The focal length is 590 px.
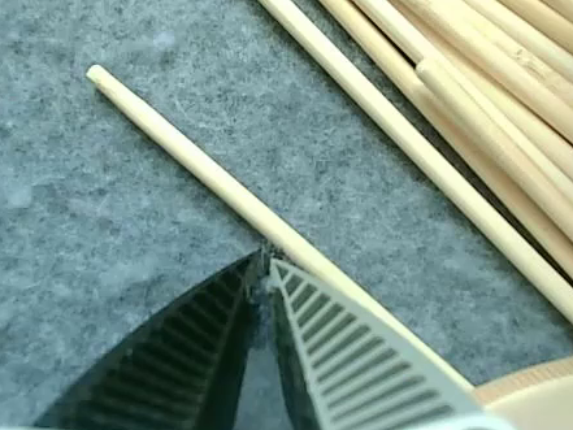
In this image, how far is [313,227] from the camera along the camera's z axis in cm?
13.7

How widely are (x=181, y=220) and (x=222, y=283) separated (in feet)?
0.09

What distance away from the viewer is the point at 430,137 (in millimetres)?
135

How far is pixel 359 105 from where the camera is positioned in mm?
136

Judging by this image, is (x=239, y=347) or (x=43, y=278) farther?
(x=43, y=278)

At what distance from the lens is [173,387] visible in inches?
3.62

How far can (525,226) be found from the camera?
5.16 inches

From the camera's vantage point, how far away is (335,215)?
13.6 centimetres

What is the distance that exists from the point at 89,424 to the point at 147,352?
0.058 feet

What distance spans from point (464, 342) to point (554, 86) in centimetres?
6.1

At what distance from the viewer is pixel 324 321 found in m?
0.11

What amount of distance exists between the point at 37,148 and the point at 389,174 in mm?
84

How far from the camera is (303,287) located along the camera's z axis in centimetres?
11.7

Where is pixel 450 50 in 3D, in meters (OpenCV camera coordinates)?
(0.038, -0.038, 0.133)

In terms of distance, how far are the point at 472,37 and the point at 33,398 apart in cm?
13.1

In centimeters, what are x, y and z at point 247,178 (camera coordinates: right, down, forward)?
(-0.9, -0.9, 13.8)

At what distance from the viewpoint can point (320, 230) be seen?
13.6cm

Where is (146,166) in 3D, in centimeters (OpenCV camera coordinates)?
(-3.3, -1.2, 14.0)

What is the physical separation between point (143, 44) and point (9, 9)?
0.115 ft

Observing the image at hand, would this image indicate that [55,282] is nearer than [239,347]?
No
